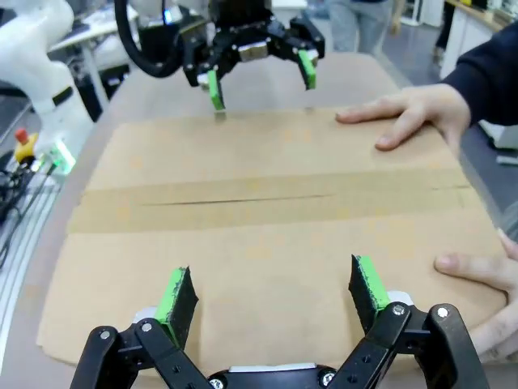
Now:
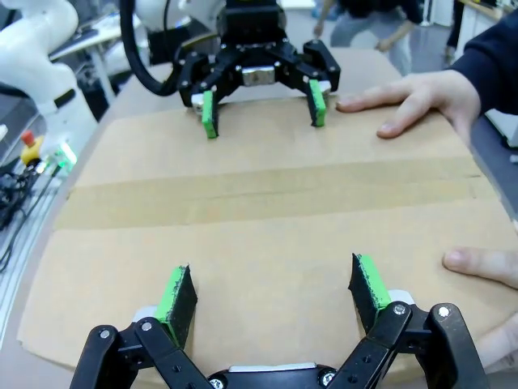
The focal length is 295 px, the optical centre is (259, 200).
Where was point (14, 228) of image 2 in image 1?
[10, 227]
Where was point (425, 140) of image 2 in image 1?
[421, 152]
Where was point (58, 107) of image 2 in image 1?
[56, 105]
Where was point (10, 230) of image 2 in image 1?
[5, 229]
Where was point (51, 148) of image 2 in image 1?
[46, 146]
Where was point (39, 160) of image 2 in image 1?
[33, 158]
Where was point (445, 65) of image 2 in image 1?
[434, 66]
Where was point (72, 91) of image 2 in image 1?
[69, 89]
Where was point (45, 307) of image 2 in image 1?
[69, 313]
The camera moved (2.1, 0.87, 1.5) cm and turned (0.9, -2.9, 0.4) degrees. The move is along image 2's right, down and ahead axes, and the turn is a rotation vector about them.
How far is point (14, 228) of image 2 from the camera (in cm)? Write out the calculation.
In image 1: (10, 227)
Lens distortion: too large to triangulate
Estimated depth ≈ 51.0 cm
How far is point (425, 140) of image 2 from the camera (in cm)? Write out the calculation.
In image 1: (421, 152)
Lens distortion: too large to triangulate
Estimated depth ≈ 22.1 cm
